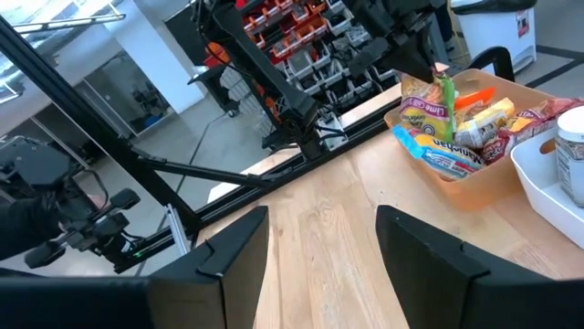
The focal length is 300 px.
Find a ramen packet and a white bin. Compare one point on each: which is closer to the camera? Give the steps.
Ramen packet: at (426, 108), depth ≈ 44.2 cm
White bin: at (491, 28), depth ≈ 179.8 cm
Depths: 44.2 < 179.8
Answer: ramen packet
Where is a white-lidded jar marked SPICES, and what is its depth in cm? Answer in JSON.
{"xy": [564, 137], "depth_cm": 29.9}
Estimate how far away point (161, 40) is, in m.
5.28
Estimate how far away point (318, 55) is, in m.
2.23
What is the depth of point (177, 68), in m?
5.54
